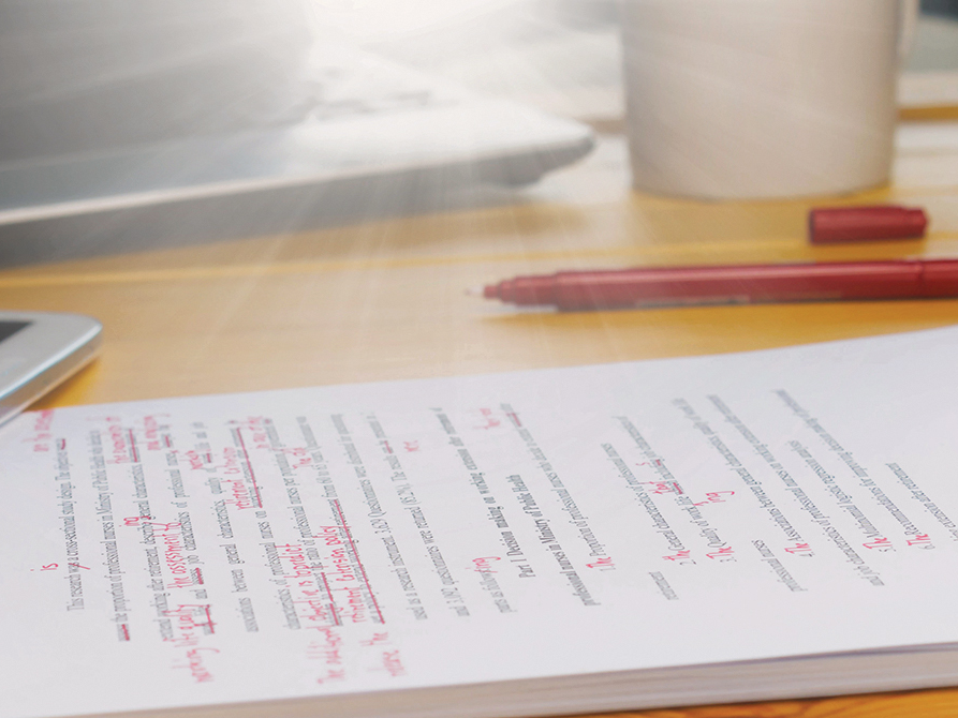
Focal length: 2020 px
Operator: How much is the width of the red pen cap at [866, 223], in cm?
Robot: 0.9 centimetres.
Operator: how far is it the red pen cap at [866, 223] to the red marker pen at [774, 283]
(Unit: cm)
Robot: 6.2 centimetres.
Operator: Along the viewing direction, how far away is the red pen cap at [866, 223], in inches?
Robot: 22.3 inches.
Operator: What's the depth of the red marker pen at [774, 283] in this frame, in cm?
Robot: 52.0 centimetres.
